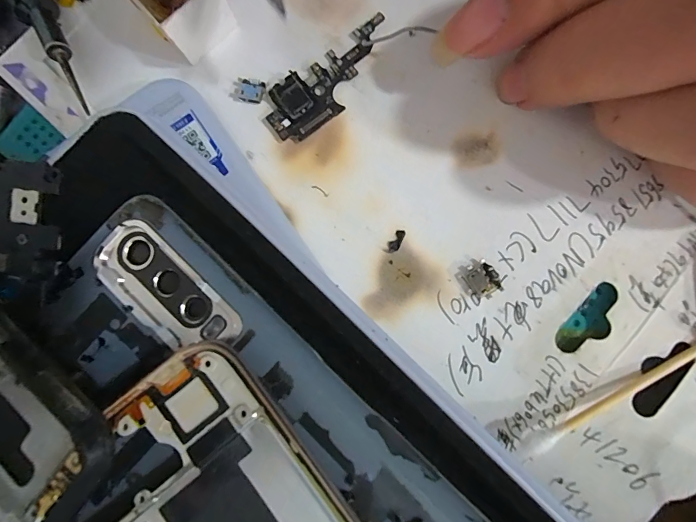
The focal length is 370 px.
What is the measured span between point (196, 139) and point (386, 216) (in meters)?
0.059

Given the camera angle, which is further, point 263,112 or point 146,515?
point 263,112

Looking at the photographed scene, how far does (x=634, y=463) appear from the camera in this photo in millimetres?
92

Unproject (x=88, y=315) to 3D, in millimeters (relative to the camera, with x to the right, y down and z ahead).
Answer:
(-66, 14, 94)

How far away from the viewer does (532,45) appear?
0.289ft

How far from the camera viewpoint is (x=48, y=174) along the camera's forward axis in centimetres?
8.7

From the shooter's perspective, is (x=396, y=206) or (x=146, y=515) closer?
(x=146, y=515)

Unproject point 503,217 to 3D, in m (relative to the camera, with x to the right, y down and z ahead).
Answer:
(0.044, -0.012, 0.104)

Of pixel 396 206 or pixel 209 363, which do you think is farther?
pixel 396 206

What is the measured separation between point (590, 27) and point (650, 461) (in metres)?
0.101

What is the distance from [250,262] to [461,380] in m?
0.064

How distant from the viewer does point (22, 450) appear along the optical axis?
72mm

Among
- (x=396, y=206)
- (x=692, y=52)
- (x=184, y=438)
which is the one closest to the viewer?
(x=692, y=52)

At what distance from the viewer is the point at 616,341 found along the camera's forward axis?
0.096m

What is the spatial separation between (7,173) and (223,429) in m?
0.079

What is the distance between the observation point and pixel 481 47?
0.090 meters

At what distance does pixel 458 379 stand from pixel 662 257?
64 millimetres

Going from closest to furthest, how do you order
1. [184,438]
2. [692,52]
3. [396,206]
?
[692,52]
[184,438]
[396,206]

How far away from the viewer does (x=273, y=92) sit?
0.368 feet

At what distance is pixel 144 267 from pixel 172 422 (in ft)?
0.126

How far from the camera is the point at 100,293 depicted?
9.4 centimetres

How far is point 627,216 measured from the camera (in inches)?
3.98

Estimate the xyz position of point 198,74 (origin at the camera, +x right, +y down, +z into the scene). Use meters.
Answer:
(-0.048, -0.060, 0.119)
